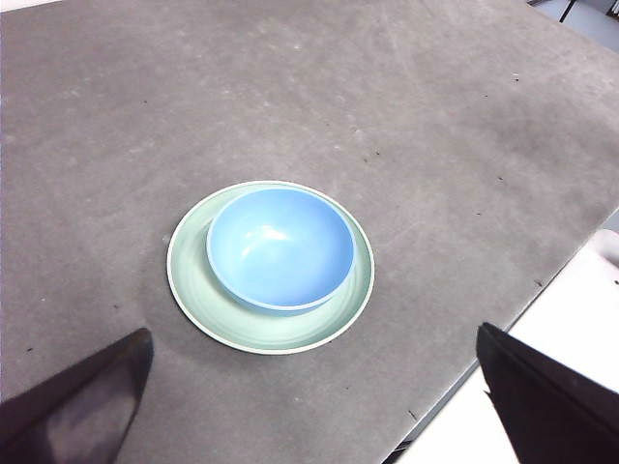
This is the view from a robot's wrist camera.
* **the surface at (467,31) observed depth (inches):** 32.2
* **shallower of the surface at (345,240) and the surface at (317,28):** surface at (345,240)
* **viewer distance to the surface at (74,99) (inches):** 22.0
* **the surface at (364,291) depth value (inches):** 17.2
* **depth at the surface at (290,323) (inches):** 16.2
